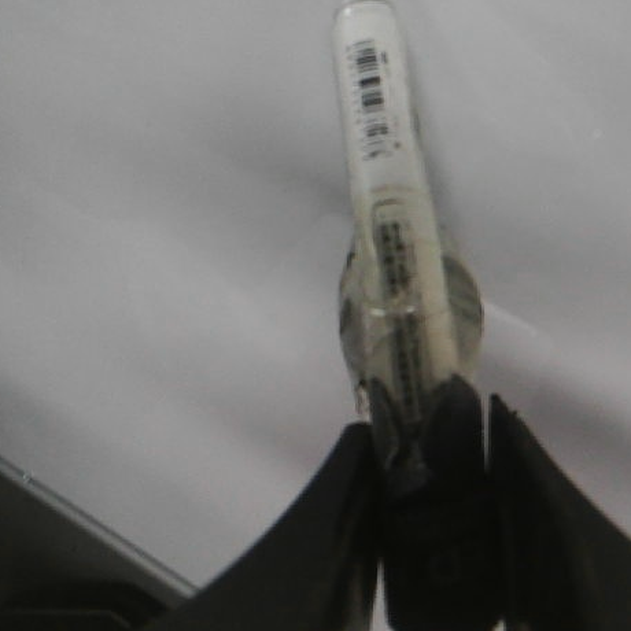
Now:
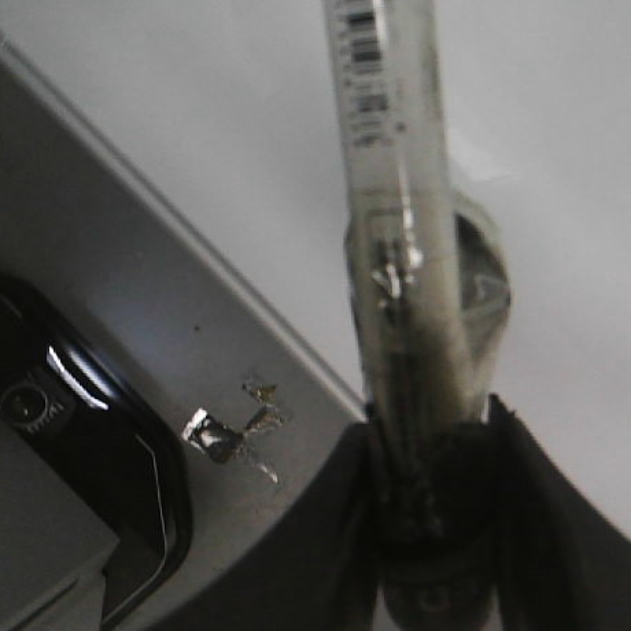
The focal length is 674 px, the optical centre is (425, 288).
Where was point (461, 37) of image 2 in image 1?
hidden
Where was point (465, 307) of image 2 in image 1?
moved
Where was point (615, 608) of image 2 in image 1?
on the gripper
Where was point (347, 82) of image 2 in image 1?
moved
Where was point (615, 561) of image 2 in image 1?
on the gripper
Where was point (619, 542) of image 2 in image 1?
on the gripper
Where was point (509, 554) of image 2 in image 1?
on the gripper
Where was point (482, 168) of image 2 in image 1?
hidden
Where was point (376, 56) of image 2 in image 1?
moved
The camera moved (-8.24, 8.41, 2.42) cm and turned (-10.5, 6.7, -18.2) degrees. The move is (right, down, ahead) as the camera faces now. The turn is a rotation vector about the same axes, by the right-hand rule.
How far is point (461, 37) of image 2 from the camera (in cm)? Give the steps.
Match in image 1: hidden, so can't triangulate
Depth ≈ 22.1 cm
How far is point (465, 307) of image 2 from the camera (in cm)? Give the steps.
Match in image 1: it moved, so can't triangulate
Depth ≈ 11.1 cm
